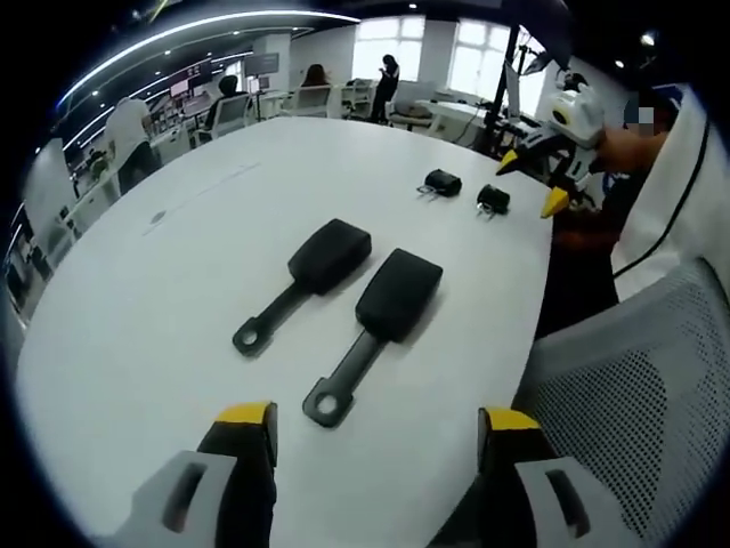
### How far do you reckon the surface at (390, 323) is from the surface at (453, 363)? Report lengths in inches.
My estimate is 2.4 inches.

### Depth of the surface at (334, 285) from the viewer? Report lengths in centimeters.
Estimated at 21.7 centimeters.

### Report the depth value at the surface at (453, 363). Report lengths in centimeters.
18.0 centimeters or so.

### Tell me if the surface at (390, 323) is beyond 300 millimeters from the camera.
No.

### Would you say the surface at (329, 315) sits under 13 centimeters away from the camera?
No.

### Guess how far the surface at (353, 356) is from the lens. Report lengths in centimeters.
The surface at (353, 356) sits about 17.4 centimeters away.

